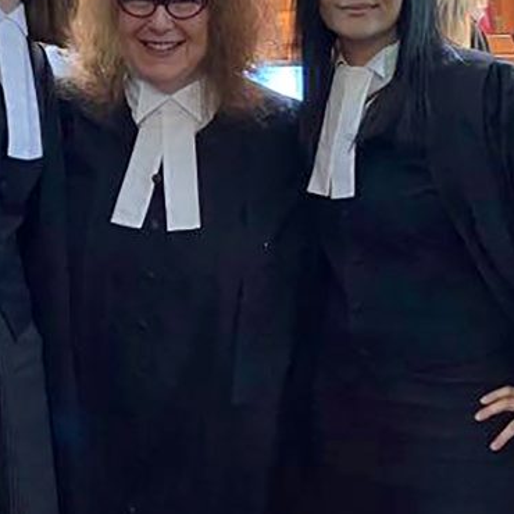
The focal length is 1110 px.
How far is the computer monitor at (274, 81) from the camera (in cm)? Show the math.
Edge pixels: (250, 76), (302, 76)
Actual size: about 15.8 cm
Size in pixels = 302 - 250 = 52 px
Depth = focal length * actual size / size in pixels = 1110 * 15.8 / 52 = 337.3 cm
